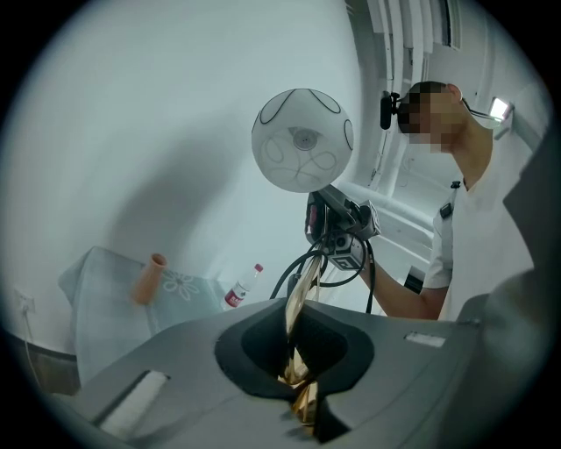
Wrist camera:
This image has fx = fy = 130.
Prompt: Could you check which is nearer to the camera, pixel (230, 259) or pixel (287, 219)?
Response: pixel (230, 259)

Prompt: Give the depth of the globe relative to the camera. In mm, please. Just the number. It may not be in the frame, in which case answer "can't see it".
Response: 135

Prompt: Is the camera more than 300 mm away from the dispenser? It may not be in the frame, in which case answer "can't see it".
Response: can't see it

